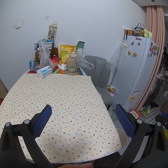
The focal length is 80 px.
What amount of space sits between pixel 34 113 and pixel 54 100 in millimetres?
149

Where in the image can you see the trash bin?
[123, 139]

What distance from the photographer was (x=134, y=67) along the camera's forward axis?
102.9 centimetres

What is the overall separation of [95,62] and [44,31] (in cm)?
93.3

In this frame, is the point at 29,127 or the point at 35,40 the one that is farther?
the point at 35,40

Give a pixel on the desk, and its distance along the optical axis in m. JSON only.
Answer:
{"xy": [52, 103], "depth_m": 0.421}

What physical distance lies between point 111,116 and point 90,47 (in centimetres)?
115.5

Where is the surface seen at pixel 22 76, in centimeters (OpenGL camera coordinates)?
(-60.2, 7.4, -60.2)

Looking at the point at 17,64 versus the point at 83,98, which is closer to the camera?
the point at 83,98

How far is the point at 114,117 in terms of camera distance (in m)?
1.169

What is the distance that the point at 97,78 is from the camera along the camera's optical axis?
1.275 m

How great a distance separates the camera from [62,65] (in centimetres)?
91.9

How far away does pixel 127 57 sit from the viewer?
44.85 inches

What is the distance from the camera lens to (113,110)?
1.255m

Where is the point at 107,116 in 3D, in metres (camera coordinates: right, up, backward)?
(0.133, -0.185, -0.413)

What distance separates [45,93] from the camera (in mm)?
489

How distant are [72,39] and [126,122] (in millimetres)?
1202

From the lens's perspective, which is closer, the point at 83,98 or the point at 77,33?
the point at 83,98

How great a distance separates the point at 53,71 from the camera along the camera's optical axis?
0.793 meters
